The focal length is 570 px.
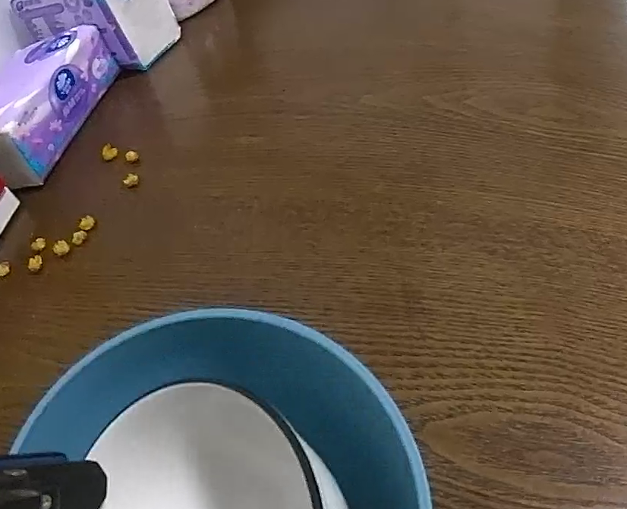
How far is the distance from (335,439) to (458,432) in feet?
0.266

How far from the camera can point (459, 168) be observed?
315 mm

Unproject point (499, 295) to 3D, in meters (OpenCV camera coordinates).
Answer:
(0.087, 0.017, 0.258)

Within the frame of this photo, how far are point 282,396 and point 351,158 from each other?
0.193m

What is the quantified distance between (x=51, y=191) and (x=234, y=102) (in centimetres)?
14.7

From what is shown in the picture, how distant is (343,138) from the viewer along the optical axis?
349 mm

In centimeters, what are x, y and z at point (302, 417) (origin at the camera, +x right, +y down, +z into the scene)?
(-0.4, 5.1, 17.1)

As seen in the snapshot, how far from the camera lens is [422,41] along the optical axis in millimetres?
409

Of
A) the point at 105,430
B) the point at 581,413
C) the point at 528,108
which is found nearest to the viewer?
the point at 105,430

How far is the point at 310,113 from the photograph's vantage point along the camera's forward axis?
372mm

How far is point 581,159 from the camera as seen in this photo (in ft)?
1.005

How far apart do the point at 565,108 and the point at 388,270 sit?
0.176 metres

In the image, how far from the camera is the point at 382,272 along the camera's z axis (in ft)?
0.916

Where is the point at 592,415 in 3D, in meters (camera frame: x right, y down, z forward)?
(0.119, 0.063, 0.213)

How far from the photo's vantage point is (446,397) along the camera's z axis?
0.232 meters

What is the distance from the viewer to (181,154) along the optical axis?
375 mm

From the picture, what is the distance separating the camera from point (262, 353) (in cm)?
17.5

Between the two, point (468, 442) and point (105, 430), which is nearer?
point (105, 430)

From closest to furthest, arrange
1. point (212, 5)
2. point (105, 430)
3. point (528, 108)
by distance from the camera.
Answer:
point (105, 430) → point (528, 108) → point (212, 5)

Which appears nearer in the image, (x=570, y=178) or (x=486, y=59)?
(x=570, y=178)

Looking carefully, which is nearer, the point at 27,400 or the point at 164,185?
the point at 27,400

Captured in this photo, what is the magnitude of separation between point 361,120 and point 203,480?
25.4 centimetres
